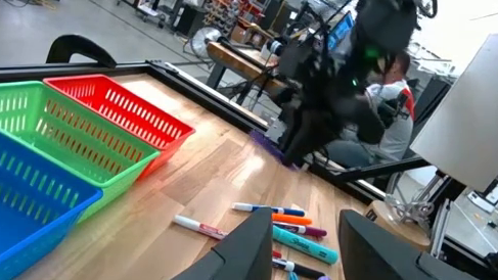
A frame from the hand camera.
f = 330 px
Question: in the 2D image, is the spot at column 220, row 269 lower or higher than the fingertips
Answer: lower

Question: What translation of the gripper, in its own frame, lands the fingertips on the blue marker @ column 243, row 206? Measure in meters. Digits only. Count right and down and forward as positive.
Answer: -0.064, 0.156, 0.326

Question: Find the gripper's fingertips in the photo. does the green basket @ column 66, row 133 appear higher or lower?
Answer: higher

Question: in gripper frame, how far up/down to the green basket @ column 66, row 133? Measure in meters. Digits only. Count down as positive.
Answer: 0.033

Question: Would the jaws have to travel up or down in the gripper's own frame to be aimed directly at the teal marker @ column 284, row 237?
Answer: down

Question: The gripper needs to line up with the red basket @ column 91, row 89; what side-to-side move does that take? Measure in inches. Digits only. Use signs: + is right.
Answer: -10.5

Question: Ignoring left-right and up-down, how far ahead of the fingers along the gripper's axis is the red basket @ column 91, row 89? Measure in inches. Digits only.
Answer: 14.0

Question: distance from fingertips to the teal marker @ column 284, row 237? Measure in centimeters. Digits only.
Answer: 34.5

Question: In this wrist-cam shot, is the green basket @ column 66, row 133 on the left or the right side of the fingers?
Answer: left

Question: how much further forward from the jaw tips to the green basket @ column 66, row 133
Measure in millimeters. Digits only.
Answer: 259

